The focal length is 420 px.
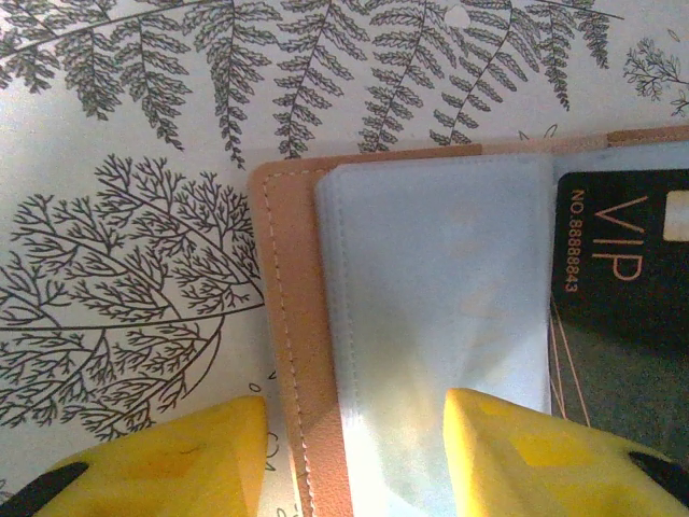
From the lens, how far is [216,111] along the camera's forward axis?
0.291 ft

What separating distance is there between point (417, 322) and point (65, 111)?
8.3 cm

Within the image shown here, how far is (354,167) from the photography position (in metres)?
0.089

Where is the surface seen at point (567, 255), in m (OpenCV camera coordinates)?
(0.054, -0.001, 0.102)

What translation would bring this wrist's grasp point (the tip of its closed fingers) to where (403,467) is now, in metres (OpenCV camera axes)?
(0.011, 0.014, 0.004)

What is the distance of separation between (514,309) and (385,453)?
0.149 ft

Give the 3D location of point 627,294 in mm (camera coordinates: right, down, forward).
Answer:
(64, 8, 95)

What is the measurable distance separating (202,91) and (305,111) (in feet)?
0.072

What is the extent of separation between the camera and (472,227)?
0.095 metres

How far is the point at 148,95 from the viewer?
8.5 cm

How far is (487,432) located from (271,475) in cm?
5.3

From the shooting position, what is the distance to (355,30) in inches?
3.84

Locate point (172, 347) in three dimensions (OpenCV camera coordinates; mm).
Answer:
(-37, 19, 88)

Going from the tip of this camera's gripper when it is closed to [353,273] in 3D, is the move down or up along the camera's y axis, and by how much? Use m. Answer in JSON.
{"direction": "up", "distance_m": 0.031}

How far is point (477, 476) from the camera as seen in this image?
7.1cm

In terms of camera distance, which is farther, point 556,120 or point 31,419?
point 556,120

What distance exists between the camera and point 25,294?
8.0 centimetres

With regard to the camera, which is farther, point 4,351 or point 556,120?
point 556,120

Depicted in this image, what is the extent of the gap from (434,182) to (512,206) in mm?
22

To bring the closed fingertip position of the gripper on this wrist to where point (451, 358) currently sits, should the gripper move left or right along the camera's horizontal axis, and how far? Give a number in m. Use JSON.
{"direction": "right", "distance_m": 0.022}

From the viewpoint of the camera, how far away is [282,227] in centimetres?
8.6

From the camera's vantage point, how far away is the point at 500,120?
11.1cm

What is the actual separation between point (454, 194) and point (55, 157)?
8.2 centimetres

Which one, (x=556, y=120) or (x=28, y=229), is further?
(x=556, y=120)

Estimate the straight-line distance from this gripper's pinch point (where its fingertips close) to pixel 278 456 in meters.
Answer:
0.021
